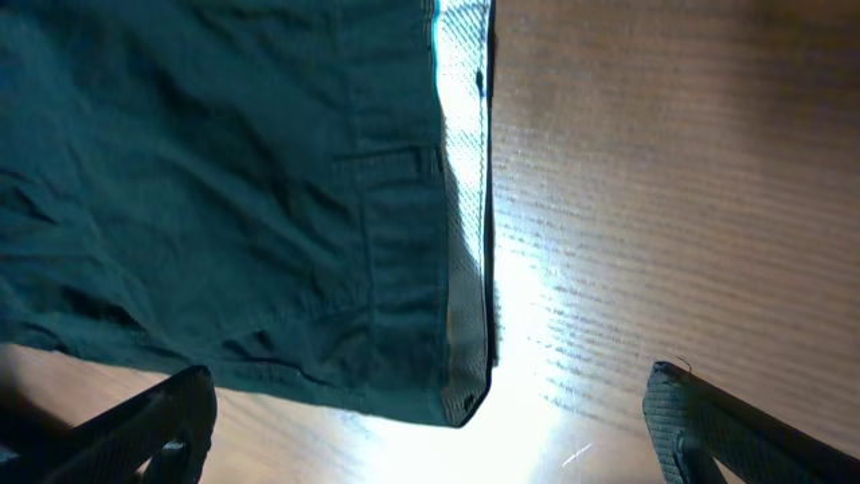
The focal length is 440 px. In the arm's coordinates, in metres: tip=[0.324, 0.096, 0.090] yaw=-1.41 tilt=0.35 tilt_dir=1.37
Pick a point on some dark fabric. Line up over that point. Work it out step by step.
Dark fabric: at (225, 213)
Where the gripper would land: (504, 252)
Error right in the picture ≈ -0.136 m
Error up in the picture ≈ 0.010 m
Picture right, in the arm's axes = (cos(yaw), sin(yaw)) = (cos(-1.41), sin(-1.41)) = (0.160, -0.987)
Picture up, in the arm's axes = (-sin(yaw), cos(yaw)) = (0.987, 0.160)
Move = error right × picture right + error up × picture up = -0.136 × (0.160, -0.987) + 0.010 × (0.987, 0.160) = (-0.012, 0.136) m
Target = tip + move = (0.324, 0.096) + (-0.012, 0.136) = (0.312, 0.232) m
Length of the move = √((-0.012)² + 0.136²) = 0.137 m
Lined up before moving (within 0.02 m)? 0.137 ≥ 0.02, so no
